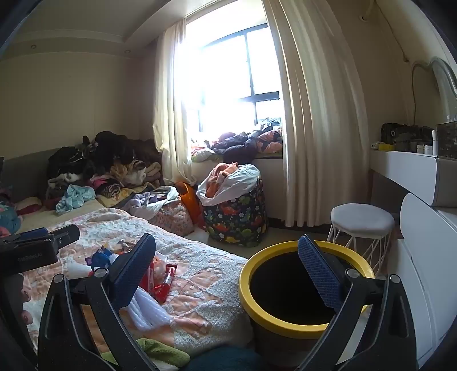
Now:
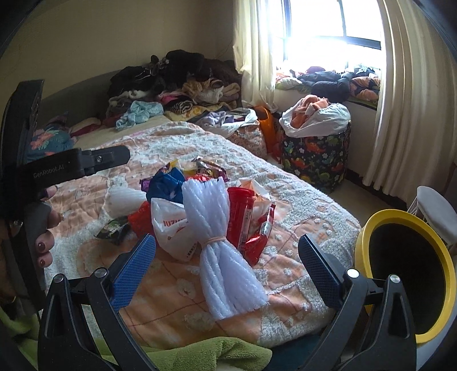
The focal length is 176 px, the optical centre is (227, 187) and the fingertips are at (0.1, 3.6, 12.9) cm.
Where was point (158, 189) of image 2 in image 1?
[97, 262]
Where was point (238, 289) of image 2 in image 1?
[150, 313]
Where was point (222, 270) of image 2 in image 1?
[138, 302]
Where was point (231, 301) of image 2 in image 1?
[147, 320]
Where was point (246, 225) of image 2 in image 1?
[151, 277]
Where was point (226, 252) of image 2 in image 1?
[139, 292]
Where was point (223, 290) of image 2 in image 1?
[141, 314]
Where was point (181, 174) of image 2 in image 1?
[110, 252]
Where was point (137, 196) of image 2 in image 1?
[85, 268]
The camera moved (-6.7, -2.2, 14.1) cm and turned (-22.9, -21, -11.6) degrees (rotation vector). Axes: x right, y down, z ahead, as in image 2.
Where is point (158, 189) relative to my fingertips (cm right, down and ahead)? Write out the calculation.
In image 1: (97, 262)
Lens distortion: too large to triangulate
Depth: about 21.8 cm
Right of the camera: about -9.1 cm
Down from the camera: about 0.3 cm
Offset = (right, down, depth) - fingertips = (-9.1, 0.3, 21.8) - (0.1, 3.6, 12.9) = (-9.2, -3.3, 8.9) cm
Would the fingertips close on that exact spot? no
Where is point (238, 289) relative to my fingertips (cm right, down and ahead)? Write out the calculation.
In image 1: (150, 313)
Lens distortion: too large to triangulate
Depth: about 14.2 cm
Right of the camera: about 1.0 cm
Down from the camera: about 9.5 cm
Offset = (right, down, depth) - fingertips = (1.0, 9.5, 14.2) - (0.1, 3.6, 12.9) = (0.9, 5.9, 1.3) cm
Would the fingertips close on that exact spot? no
